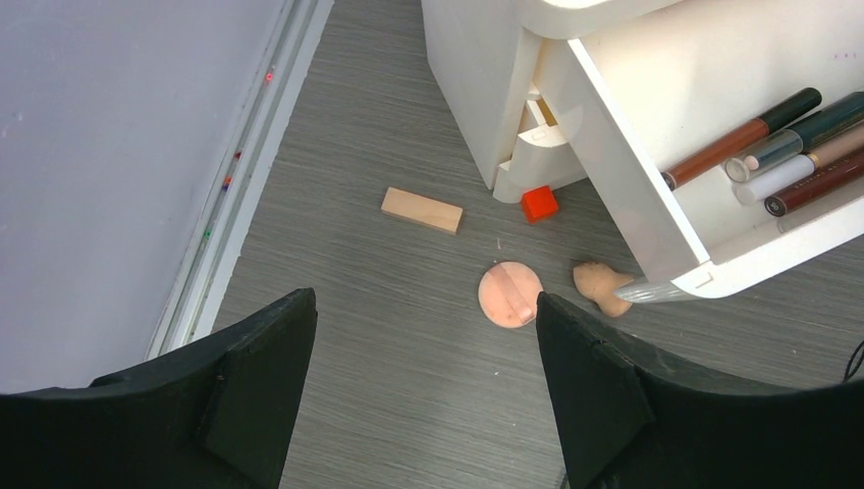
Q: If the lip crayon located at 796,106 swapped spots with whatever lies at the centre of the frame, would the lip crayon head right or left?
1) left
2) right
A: 1
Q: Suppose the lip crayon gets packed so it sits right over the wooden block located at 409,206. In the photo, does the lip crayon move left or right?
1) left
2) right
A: 1
